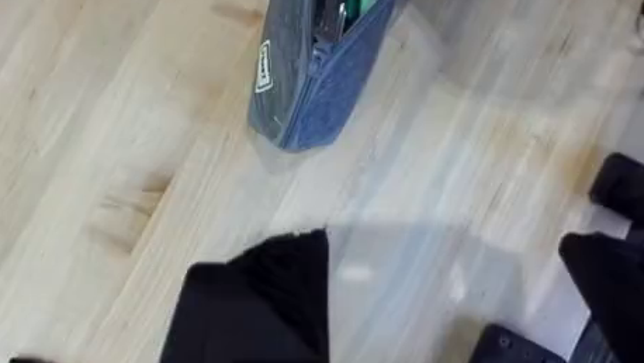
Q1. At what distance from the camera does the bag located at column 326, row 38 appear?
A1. ~35.3 cm

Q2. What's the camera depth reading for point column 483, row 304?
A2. ~41.2 cm

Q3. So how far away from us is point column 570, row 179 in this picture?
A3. ~42.7 cm

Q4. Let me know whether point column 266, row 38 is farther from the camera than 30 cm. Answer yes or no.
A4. yes

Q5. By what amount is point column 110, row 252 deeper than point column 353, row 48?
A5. ~5.7 cm

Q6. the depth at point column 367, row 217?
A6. ~42.6 cm

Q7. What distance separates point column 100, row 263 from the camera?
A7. ~42.5 cm

